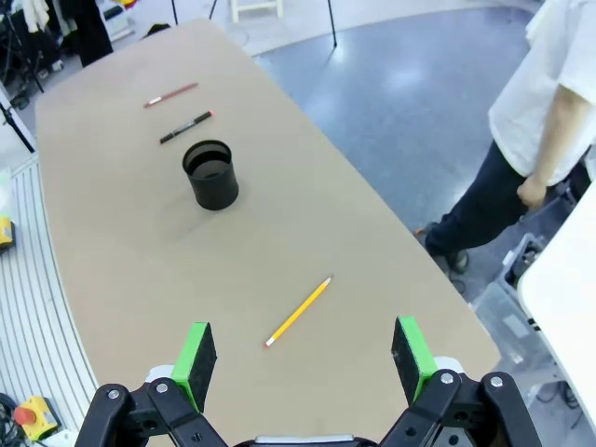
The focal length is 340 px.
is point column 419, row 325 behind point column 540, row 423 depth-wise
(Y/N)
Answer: N
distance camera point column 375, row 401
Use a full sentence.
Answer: Along the camera's viewing axis, point column 375, row 401 is 0.462 metres out.
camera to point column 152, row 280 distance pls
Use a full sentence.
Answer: Relative to the camera, point column 152, row 280 sits at a depth of 0.535 metres.
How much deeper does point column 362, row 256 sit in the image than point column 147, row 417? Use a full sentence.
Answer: Along the optical axis, point column 362, row 256 is offset behind point column 147, row 417 by 0.482 metres.
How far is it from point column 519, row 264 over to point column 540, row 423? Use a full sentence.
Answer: distance from point column 519, row 264 to point column 540, row 423 is roughly 0.859 metres
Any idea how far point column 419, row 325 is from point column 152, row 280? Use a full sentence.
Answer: Measured point to point, point column 419, row 325 and point column 152, row 280 are 0.453 metres apart.
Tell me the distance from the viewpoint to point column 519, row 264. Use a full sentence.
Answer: The z-distance from the camera to point column 519, row 264 is 1.385 metres.
